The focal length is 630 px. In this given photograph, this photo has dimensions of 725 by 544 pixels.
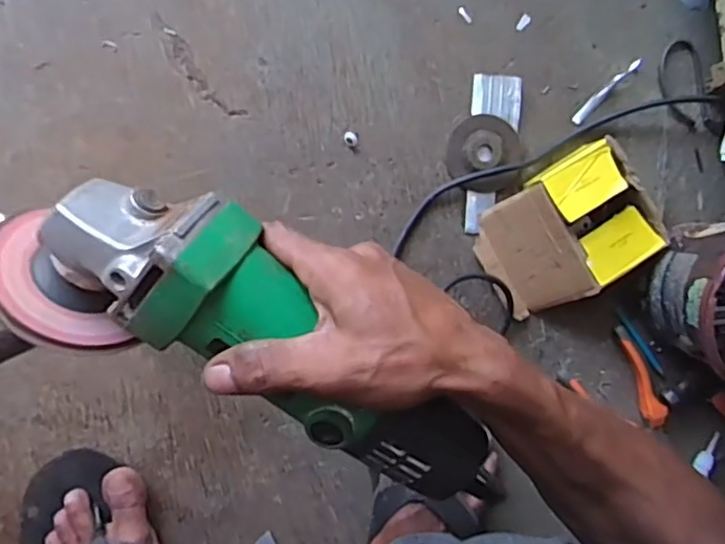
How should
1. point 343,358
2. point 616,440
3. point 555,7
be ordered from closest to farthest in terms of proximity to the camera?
point 343,358 < point 616,440 < point 555,7

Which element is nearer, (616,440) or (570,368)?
(616,440)

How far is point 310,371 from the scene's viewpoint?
29.8 centimetres

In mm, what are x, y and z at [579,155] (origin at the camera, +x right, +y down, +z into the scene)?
(206, -110, 567)

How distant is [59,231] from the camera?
0.319 m

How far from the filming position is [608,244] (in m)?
0.564

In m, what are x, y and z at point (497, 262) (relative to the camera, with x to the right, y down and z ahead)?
(0.133, -0.010, 0.604)

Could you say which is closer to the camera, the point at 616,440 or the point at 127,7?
the point at 616,440

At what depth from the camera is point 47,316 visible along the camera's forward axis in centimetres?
33.3

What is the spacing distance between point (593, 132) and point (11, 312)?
1.675ft

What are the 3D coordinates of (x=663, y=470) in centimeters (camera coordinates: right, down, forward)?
(17.2, 11.2, 34.5)

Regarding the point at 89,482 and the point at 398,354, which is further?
the point at 89,482

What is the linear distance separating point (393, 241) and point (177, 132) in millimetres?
222

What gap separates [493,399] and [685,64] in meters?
0.475

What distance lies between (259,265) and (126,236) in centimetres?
6.3

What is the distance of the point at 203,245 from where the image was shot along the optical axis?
1.018ft

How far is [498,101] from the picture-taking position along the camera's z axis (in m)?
0.594

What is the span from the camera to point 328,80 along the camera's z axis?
0.594 meters

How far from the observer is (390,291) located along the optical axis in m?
0.309

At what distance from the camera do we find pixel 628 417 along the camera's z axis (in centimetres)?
63.2

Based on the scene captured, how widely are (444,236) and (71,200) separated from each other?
0.361 m

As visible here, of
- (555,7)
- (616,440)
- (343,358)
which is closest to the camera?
(343,358)

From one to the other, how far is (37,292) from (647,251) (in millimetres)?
493
